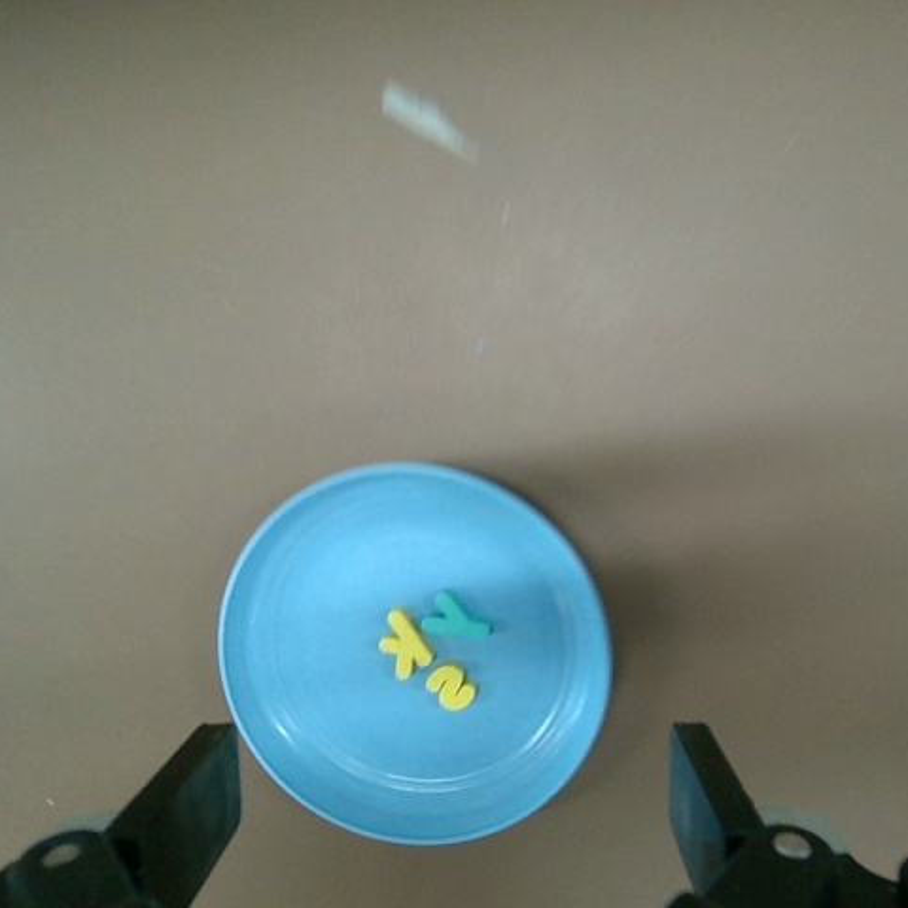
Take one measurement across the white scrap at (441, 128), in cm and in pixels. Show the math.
Physical size ≈ 5.3 cm
Edges: (383, 94), (476, 149)
Size in pixels = √((476 − 383)² + (149 − 94)²) = 108 px
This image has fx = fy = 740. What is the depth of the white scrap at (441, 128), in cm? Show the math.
Distance from the camera = focal length × physical size ÷ size in pixels = 740 × 5.3 ÷ 108 = 36.3 cm
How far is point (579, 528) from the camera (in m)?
0.374
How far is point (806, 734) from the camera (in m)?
0.377
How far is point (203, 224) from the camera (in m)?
0.370
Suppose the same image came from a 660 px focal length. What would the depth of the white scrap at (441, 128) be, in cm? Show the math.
Distance from the camera = focal length × physical size ÷ size in pixels = 660 × 5.3 ÷ 108 = 32.4 cm
